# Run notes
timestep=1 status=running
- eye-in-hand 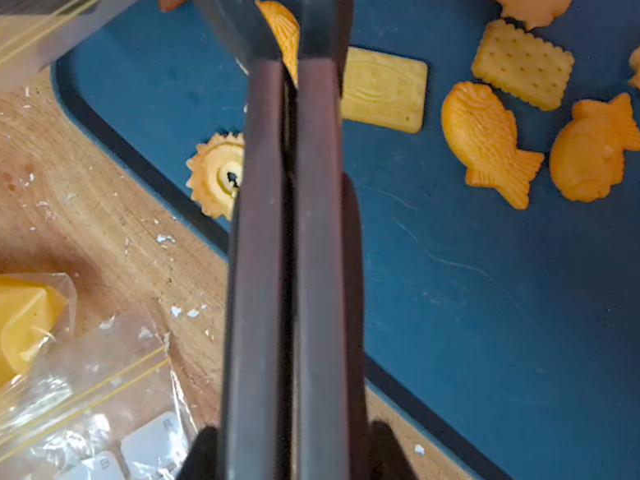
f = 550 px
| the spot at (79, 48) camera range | 0.271 metres |
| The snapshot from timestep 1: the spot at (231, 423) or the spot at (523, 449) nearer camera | The spot at (231, 423) |
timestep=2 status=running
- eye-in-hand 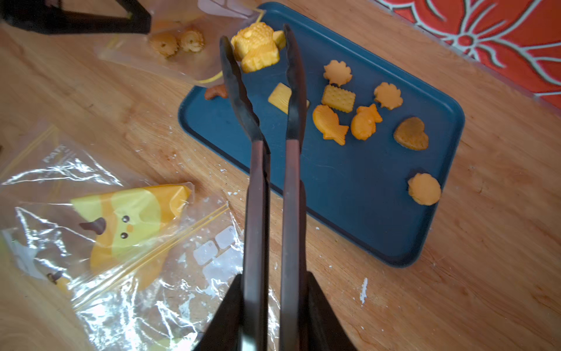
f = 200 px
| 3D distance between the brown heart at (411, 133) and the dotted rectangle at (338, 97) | 0.119 metres |
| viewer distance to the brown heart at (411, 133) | 0.292 metres |
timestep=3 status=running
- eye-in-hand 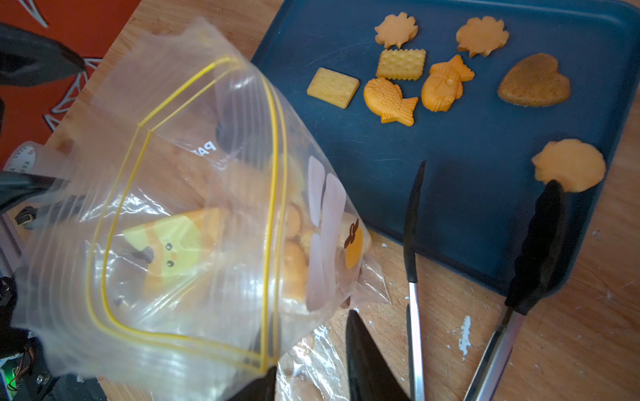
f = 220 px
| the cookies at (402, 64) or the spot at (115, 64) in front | The cookies at (402, 64) |
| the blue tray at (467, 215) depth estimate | 0.204 metres |
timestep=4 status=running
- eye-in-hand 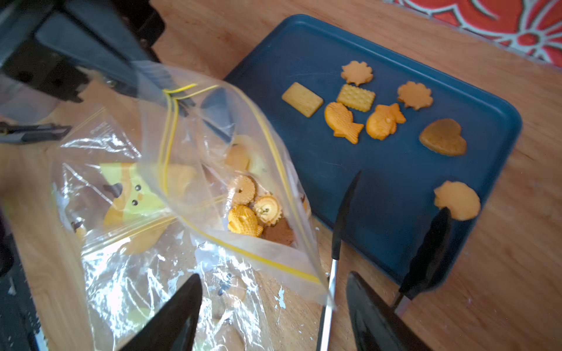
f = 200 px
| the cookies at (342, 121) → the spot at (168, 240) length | 0.271 metres |
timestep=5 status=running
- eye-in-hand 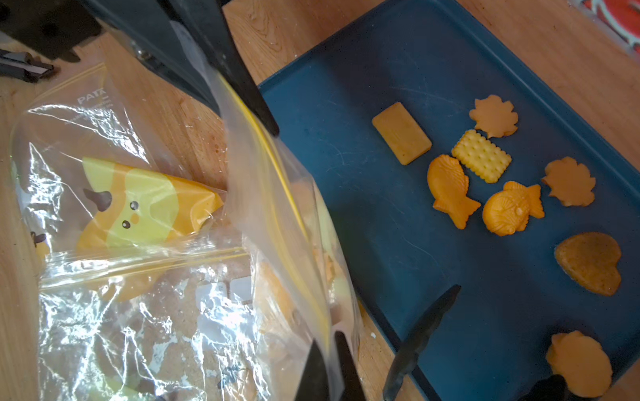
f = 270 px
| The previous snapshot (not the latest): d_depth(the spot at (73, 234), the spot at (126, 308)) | 0.060 metres |
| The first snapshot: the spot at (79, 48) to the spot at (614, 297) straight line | 0.297 metres |
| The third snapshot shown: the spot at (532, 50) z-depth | 0.220 metres |
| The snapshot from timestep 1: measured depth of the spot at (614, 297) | 0.292 metres |
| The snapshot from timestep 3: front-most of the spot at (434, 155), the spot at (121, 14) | The spot at (434, 155) |
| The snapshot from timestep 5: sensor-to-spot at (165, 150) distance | 0.274 metres |
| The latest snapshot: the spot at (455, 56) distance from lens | 0.287 metres |
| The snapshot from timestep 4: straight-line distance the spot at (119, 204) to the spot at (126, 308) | 0.115 metres |
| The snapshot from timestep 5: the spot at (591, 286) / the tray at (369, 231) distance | 0.187 metres |
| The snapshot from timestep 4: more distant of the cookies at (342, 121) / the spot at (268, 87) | The spot at (268, 87) |
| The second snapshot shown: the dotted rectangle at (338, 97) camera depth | 0.303 metres |
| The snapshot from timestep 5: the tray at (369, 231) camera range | 0.250 metres |
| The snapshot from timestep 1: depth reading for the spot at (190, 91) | 0.275 metres |
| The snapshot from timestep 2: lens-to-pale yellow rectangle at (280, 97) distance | 0.299 metres |
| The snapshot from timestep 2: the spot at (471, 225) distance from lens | 0.283 metres |
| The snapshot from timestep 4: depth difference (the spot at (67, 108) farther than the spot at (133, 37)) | 0.253 metres |
